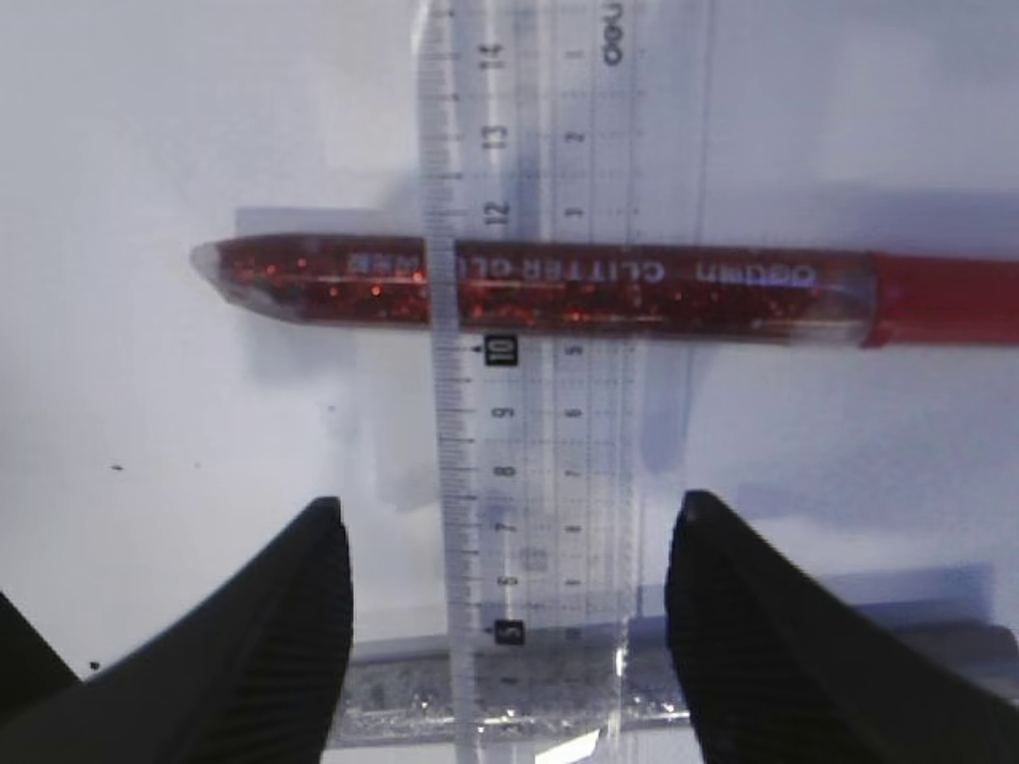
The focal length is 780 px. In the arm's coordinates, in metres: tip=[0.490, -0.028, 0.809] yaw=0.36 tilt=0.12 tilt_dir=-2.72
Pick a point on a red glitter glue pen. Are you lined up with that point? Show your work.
Red glitter glue pen: at (636, 290)
Where the gripper would land: (511, 479)
Offset right in the picture ~ 0.018 m
Offset up in the picture ~ 0.034 m
Picture right, in the arm's axes = (cos(yaw), sin(yaw)) = (cos(0.36), sin(0.36)) = (0.936, 0.352)
Picture up, in the arm's axes = (-sin(yaw), cos(yaw)) = (-0.352, 0.936)
Move = offset right * picture right + offset up * picture up = 0.018 * (0.936, 0.352) + 0.034 * (-0.352, 0.936) = (0.005, 0.038) m
Target = tip + move = (0.490, -0.028) + (0.005, 0.038) = (0.495, 0.010) m
Length of the move = sqrt(0.005**2 + 0.038**2) = 0.038 m
Lined up (within 0.02 m)? 0.038 >= 0.02, so no
